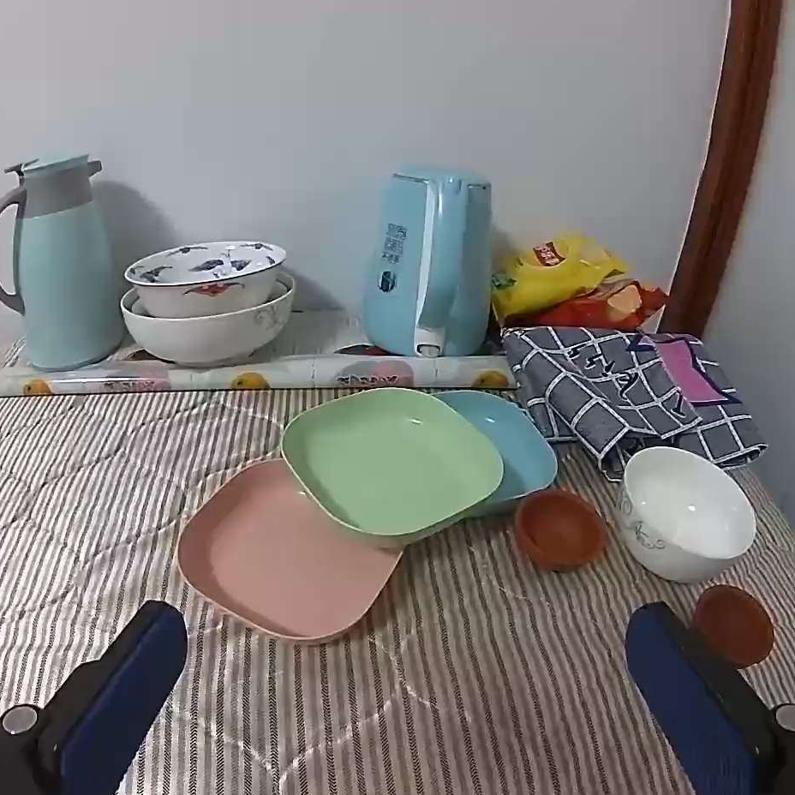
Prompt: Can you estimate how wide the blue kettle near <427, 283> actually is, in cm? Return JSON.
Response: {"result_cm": 12.7}

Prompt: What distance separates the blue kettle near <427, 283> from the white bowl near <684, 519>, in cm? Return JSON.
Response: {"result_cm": 31.4}

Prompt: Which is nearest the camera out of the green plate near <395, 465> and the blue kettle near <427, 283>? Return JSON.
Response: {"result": "green plate"}

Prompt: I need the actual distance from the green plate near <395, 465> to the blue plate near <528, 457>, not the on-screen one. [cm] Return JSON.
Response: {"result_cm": 12.6}

